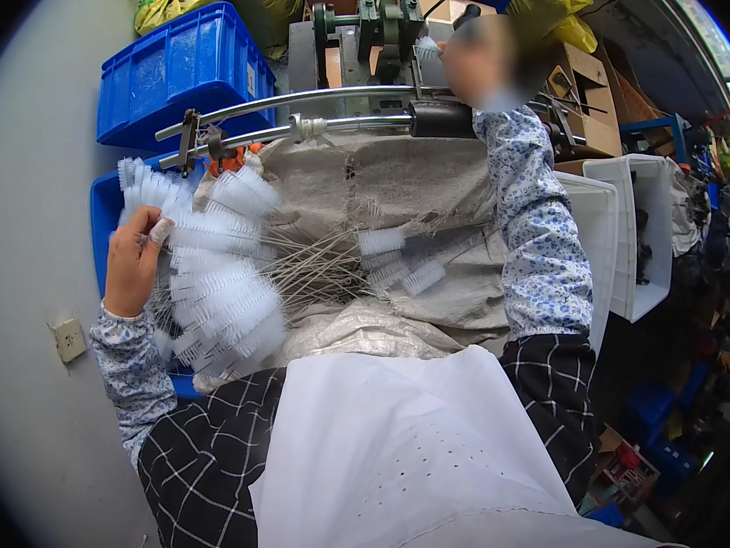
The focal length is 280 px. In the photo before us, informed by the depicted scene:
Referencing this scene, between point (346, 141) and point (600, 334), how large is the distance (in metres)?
0.92

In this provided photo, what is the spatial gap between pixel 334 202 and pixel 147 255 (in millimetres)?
289

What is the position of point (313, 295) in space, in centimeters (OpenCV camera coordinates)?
(-8.6, 3.6, 46.2)

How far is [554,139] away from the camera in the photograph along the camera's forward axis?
1.015 feet

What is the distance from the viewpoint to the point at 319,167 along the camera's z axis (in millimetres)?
406

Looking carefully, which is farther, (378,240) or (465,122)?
(378,240)

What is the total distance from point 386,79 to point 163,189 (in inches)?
19.20

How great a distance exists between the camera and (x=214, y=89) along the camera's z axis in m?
0.42

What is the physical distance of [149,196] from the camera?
1.481ft

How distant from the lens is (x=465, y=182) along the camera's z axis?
16.96 inches

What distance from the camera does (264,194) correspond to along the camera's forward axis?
323mm

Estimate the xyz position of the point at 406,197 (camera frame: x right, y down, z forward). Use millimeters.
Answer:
(66, -124, 441)

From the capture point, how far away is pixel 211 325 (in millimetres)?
261

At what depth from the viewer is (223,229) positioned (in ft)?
1.05

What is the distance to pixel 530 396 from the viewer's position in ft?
0.63

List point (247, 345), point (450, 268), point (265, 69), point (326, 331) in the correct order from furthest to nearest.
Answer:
point (265, 69) → point (450, 268) → point (326, 331) → point (247, 345)

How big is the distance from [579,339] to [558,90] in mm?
432

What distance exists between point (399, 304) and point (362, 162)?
231 mm

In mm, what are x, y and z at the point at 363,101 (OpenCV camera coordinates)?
(-3, -276, 387)

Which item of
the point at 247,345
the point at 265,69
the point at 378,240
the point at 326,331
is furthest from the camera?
the point at 265,69

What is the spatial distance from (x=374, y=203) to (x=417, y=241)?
0.398 feet
